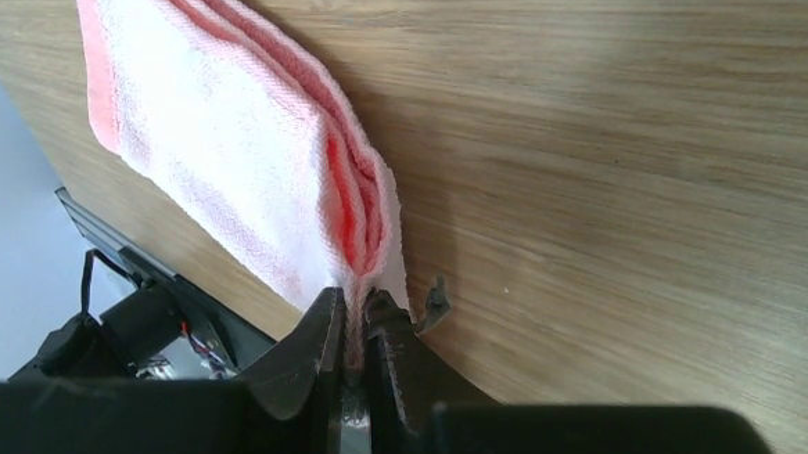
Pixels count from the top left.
how far forward along the gripper's axis is the towel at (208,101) relative to the finger tips
Answer in inches. Number only. -> 3
Check whether the towel lies right of the TCP. Return a boolean. -> false
